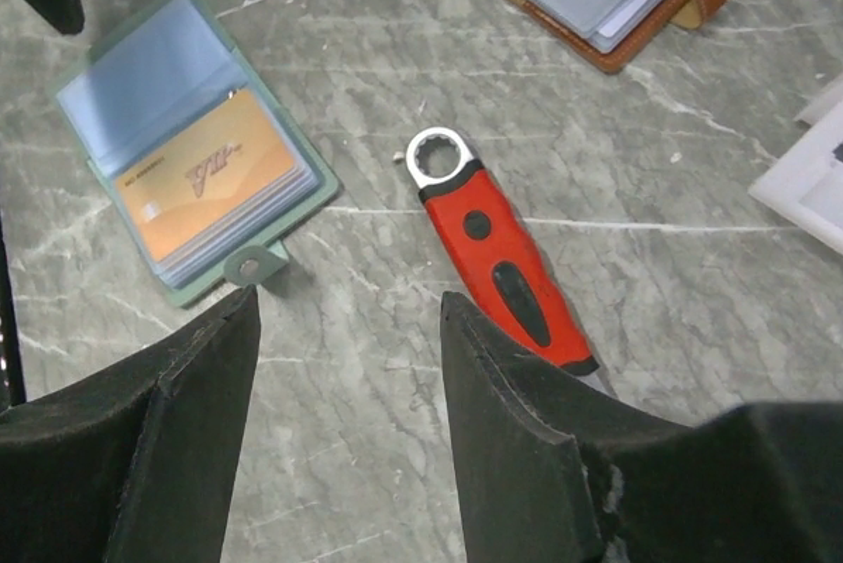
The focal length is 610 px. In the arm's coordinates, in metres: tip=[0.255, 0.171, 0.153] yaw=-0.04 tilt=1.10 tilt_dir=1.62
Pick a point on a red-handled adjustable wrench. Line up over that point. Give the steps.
Red-handled adjustable wrench: at (488, 243)
Where the gripper would land: (411, 338)
Gap right in the image ~ 0.036 m
Gap up in the image ~ 0.041 m
Image right, in the arm's axes = (cos(yaw), sin(yaw)) = (cos(-0.04), sin(-0.04)) = (0.999, -0.040)
Image up, in the arm's axes = (-sin(yaw), cos(yaw)) = (0.040, 0.999)
Move = gap right * image right + gap up * image up = 0.036 * (0.999, -0.040) + 0.041 * (0.040, 0.999) = (0.038, 0.040) m
New position = tip + move = (0.255, 0.171) + (0.038, 0.040) = (0.293, 0.211) m
Distance to move = sqrt(0.038**2 + 0.040**2) = 0.055 m
Lined up to begin with (within 0.02 m)? 0.055 >= 0.02, so no
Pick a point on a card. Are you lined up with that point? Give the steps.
Card: at (219, 162)
Where the gripper would land: (411, 338)
Gap right in the image ~ -0.095 m
Gap up in the image ~ 0.086 m
Image right, in the arm's axes = (cos(yaw), sin(yaw)) = (cos(-0.04), sin(-0.04)) = (0.999, -0.040)
Image up, in the arm's axes = (-sin(yaw), cos(yaw)) = (0.040, 0.999)
Move = gap right * image right + gap up * image up = -0.095 * (0.999, -0.040) + 0.086 * (0.040, 0.999) = (-0.091, 0.090) m
New position = tip + move = (0.255, 0.171) + (-0.091, 0.090) = (0.164, 0.261) m
Distance to move = sqrt((-0.091)**2 + 0.090**2) = 0.128 m
Lined up (within 0.02 m)? 0.128 >= 0.02, so no
